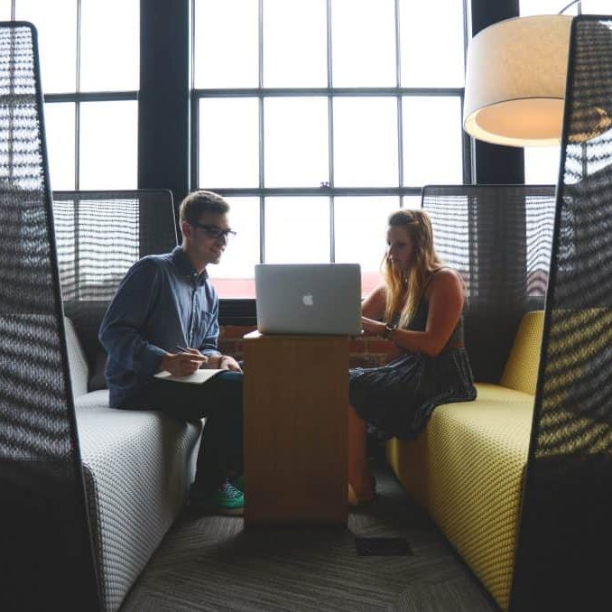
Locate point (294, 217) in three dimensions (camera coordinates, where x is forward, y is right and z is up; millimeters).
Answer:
(3166, -61, 478)

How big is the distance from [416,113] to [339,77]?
46 cm

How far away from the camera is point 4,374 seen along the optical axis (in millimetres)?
1134

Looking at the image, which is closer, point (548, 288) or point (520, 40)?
point (548, 288)

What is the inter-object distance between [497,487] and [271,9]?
279 centimetres

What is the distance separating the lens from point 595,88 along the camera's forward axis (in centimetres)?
108

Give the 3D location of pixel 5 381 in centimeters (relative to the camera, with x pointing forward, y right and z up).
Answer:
(114, -58, -15)

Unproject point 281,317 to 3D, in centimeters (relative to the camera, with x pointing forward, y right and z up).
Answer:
(197, -8, -4)

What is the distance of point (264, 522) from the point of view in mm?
1980

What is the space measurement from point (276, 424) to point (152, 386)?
454mm

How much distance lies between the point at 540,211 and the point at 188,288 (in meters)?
1.67

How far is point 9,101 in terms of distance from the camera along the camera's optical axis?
1107 millimetres

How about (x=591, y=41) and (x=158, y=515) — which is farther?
(x=158, y=515)

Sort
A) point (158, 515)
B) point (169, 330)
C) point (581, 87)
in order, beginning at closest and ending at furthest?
point (581, 87)
point (158, 515)
point (169, 330)

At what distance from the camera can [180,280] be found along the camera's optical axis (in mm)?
2221

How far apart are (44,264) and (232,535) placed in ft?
3.92

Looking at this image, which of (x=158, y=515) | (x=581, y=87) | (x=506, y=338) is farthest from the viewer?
(x=506, y=338)

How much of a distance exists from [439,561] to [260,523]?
23.8 inches

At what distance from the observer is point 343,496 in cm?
198

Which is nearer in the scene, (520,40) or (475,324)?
(520,40)

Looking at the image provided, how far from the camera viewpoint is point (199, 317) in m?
2.38

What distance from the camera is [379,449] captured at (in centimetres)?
295

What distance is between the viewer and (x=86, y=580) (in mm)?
1201
